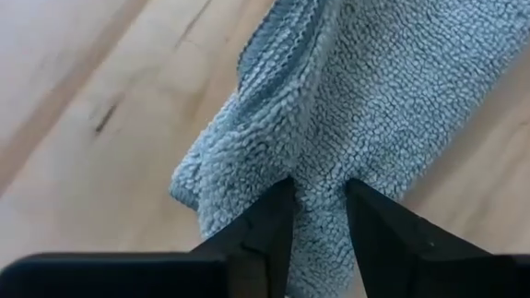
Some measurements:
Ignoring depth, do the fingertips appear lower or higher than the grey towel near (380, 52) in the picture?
Lower
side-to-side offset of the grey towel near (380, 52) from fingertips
Right: 1.9 centimetres
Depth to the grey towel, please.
Approximately 10.5 centimetres
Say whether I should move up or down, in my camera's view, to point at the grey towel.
Up
